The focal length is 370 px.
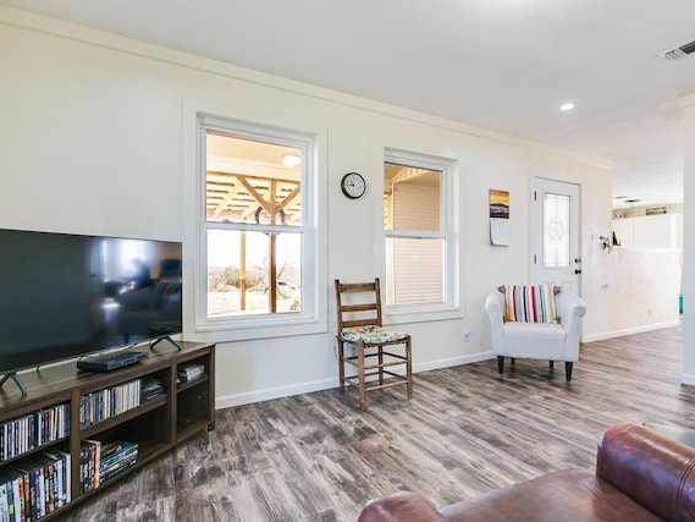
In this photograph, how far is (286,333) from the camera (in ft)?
9.87

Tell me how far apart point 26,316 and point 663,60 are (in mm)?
4087

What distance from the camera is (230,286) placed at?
2.96 m

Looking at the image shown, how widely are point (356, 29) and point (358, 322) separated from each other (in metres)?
2.15

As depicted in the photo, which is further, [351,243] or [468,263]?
[468,263]

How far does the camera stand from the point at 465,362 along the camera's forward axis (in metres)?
3.89

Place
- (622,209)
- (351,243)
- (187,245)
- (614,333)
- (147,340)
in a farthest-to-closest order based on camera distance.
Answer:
(622,209) > (614,333) > (351,243) > (187,245) > (147,340)

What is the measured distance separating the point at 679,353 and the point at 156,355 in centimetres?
540

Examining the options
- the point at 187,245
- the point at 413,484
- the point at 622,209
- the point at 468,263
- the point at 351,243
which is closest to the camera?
the point at 413,484

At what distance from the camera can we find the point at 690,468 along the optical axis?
945 millimetres

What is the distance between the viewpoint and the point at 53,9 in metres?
2.21

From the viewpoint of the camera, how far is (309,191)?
320 centimetres

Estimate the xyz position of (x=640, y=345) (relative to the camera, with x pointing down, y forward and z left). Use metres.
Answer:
(1.09, 4.65, -3.79)

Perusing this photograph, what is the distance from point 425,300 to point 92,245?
2.86m

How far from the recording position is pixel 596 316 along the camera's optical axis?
194 inches

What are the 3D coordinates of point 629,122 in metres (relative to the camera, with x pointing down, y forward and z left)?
(-1.41, 3.67, -2.88)

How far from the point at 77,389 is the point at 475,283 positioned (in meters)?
3.46

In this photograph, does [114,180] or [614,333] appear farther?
[614,333]

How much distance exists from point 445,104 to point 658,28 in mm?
1565

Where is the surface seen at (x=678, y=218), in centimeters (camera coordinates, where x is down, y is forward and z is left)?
(-97, 812, -751)

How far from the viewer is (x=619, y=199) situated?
8.18 metres

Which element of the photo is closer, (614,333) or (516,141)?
(516,141)

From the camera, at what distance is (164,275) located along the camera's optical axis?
2301mm
